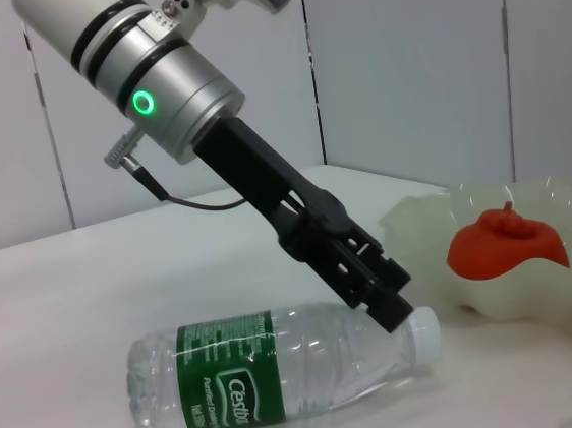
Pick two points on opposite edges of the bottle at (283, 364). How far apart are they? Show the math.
Real size ≈ 17.7 cm
Endpoints: (129, 393), (439, 336)
Size in pixels = √((439 - 129)² + (393 - 336)²) = 315 px
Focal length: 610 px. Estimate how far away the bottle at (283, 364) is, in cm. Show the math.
Distance from the camera = focal length × real size / size in pixels = 610 × 17.7 / 315 = 34.3 cm
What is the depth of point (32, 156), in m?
0.813
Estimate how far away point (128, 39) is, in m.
0.351
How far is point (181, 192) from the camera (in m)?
0.925
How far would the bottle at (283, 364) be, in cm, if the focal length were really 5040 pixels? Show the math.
Distance from the camera = focal length × real size / size in pixels = 5040 × 17.7 / 315 = 283.2 cm
